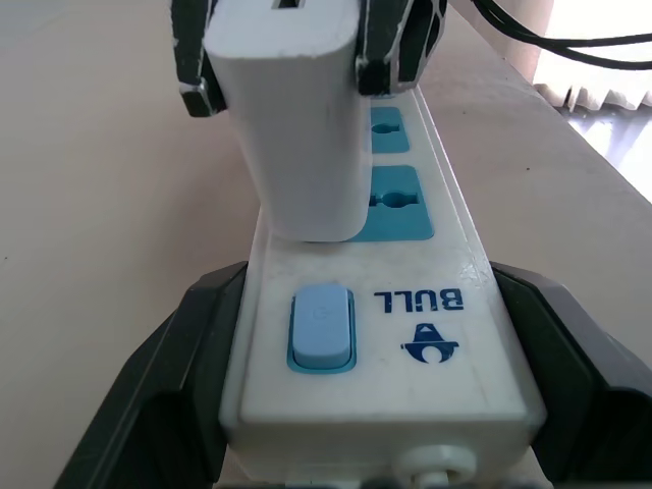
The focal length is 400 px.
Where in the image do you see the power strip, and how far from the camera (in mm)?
(379, 336), 78 mm

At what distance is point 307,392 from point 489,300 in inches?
1.63

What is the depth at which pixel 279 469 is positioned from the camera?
0.077m

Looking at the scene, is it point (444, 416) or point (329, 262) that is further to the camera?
point (329, 262)

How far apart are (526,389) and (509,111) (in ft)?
0.610

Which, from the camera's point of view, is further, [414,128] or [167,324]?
[414,128]

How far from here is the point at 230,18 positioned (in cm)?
6.1

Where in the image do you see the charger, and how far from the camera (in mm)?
(294,123), 63 mm

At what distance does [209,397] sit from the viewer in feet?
0.218

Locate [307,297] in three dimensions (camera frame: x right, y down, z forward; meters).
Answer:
(-0.004, 0.010, 0.081)

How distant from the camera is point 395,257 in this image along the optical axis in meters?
0.093

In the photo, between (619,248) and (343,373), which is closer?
(343,373)

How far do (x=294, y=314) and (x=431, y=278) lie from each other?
0.031 m

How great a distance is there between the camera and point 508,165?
0.179 metres

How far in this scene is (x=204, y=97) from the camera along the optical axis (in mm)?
60

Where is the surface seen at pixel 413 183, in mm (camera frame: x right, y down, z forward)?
(24, -17, 112)

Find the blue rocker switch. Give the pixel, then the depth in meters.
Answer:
[321, 326], 0.077 meters

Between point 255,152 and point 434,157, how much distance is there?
74 mm

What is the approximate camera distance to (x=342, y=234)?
0.306 feet

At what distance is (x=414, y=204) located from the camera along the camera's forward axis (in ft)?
0.349
